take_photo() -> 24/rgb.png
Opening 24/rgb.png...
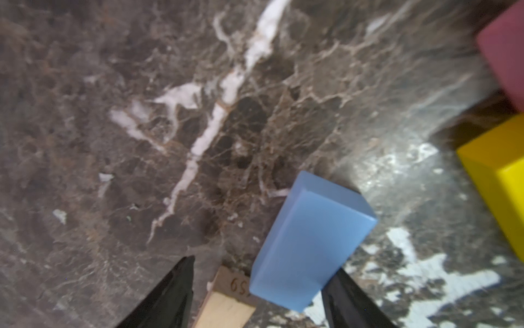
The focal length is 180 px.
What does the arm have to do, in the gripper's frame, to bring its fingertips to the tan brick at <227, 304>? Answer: Left by 0.015 m, down by 0.016 m, back by 0.008 m.
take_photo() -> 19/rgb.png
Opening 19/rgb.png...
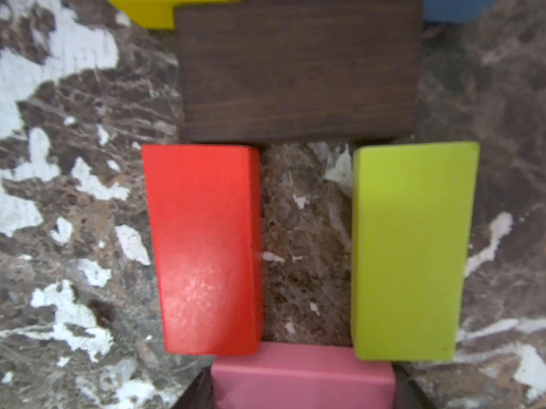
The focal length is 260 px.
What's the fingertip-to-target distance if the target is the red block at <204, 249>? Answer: 0.058 m.
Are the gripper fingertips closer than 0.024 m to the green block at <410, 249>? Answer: No.
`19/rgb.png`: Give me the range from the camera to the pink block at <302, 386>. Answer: 0.083 m.
